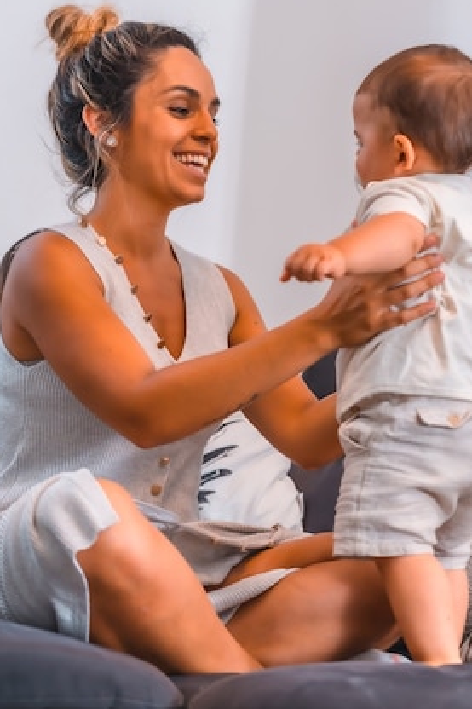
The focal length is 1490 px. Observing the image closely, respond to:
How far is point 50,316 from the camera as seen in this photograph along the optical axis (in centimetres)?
193

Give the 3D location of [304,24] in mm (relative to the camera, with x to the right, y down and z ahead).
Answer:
(158, -765, 3438)

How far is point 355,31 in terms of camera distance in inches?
132

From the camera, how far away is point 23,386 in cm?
203

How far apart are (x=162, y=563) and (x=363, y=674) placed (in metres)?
0.28

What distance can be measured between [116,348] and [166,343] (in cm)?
28

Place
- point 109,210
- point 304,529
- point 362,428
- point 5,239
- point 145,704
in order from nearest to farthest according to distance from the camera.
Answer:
point 145,704 → point 362,428 → point 109,210 → point 304,529 → point 5,239

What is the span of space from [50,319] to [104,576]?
0.44m

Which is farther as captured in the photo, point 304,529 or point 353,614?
point 304,529

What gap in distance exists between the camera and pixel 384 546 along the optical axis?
1738 millimetres

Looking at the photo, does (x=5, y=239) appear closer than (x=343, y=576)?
No

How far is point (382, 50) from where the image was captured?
131 inches

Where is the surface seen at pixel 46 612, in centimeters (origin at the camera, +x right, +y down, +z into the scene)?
(-21, 29, 169)

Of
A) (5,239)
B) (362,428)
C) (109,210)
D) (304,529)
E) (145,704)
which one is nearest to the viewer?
(145,704)

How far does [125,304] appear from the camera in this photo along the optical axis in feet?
6.85

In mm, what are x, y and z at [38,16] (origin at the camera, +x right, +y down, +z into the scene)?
(-458, -783, 3437)

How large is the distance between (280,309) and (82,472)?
71.2 inches

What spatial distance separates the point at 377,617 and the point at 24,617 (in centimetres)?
47

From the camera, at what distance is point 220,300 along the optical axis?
7.47ft

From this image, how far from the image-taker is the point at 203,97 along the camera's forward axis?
2245mm

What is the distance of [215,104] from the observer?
228 cm

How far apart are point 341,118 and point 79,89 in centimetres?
124

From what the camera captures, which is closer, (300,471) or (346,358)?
(346,358)
